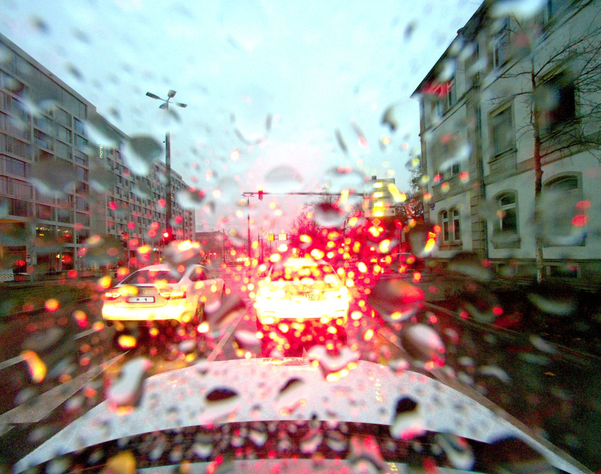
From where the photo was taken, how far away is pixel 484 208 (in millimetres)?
13972

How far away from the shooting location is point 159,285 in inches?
199

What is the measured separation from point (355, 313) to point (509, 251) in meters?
11.1

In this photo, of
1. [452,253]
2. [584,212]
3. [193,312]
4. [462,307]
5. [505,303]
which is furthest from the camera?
[452,253]

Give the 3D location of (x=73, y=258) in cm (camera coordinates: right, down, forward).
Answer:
(-4380, 403, 4946)

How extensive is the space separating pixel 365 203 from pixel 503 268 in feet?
24.1

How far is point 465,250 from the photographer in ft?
49.9

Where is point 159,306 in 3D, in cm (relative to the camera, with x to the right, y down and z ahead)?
(-270, 131, 495)

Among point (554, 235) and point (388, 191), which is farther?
point (388, 191)

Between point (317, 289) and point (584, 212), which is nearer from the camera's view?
point (317, 289)

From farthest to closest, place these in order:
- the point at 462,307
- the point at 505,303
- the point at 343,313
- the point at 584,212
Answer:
the point at 584,212
the point at 462,307
the point at 505,303
the point at 343,313

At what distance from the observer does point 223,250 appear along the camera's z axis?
157 ft

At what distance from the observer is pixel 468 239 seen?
15.0 m

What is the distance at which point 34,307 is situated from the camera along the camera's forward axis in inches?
298

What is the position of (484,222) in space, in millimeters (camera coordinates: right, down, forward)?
(8687, -638, 13905)

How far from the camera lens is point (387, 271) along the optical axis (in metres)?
25.8

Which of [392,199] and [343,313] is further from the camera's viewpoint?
[392,199]

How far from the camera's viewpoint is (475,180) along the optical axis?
46.7 ft

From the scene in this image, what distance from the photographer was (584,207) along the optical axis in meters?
9.59

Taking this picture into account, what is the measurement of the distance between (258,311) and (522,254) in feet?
39.4

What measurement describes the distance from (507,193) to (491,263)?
319cm

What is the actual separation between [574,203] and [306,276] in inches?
429

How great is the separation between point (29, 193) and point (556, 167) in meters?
61.2
